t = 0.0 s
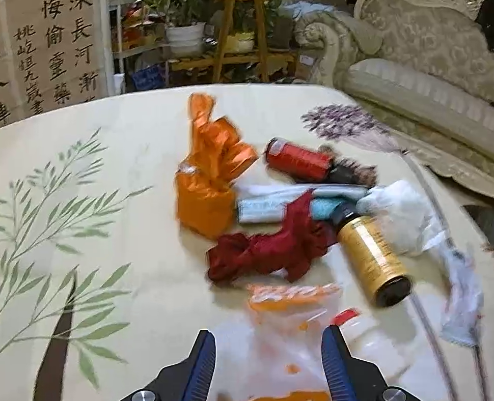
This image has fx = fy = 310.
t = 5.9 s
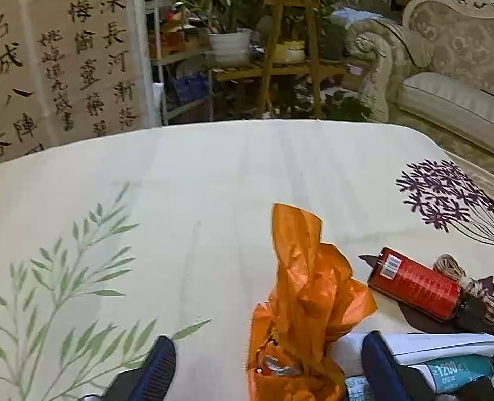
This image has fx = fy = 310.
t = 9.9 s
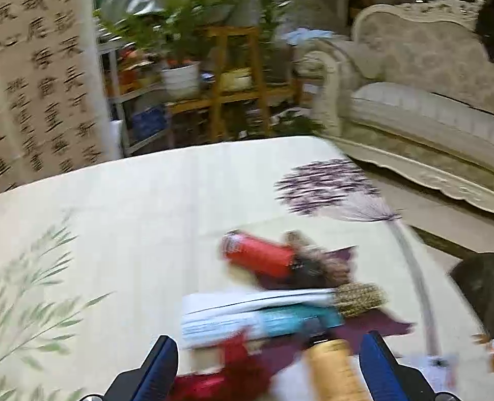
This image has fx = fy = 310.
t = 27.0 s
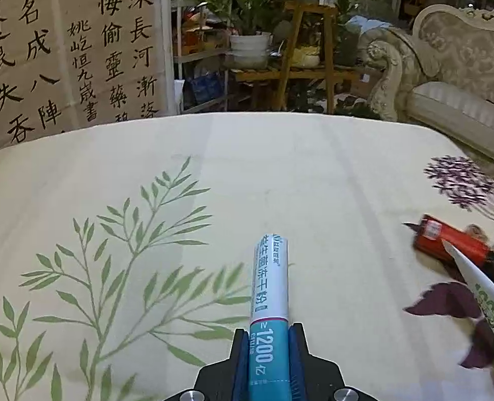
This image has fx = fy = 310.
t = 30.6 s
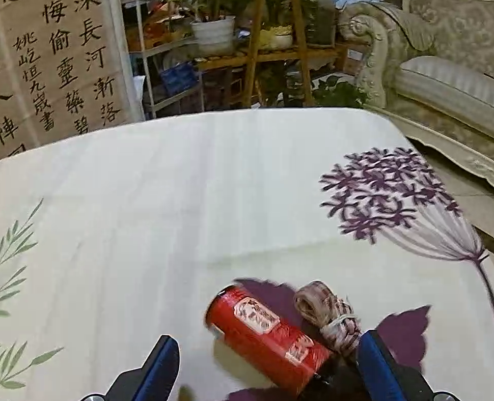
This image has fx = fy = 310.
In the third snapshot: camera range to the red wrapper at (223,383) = 12.2 cm
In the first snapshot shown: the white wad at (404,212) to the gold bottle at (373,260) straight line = 4.0 cm
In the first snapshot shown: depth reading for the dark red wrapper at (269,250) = 15.2 cm
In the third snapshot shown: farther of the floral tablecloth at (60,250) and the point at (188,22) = the point at (188,22)
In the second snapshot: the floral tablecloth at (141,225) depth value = 20.9 cm
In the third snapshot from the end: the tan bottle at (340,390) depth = 12.1 cm
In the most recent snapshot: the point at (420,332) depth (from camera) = 12.1 cm
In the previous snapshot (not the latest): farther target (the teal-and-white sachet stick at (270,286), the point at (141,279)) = the point at (141,279)
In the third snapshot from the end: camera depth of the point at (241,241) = 21.5 cm
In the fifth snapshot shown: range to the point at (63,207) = 21.5 cm
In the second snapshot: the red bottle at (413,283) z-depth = 14.1 cm
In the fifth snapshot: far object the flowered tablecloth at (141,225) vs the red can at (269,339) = the flowered tablecloth
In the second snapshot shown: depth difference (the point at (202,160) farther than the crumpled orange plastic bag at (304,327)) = 17.4 cm
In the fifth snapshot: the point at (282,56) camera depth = 105.5 cm
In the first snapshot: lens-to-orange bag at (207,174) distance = 18.6 cm
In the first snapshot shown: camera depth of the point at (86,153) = 27.6 cm
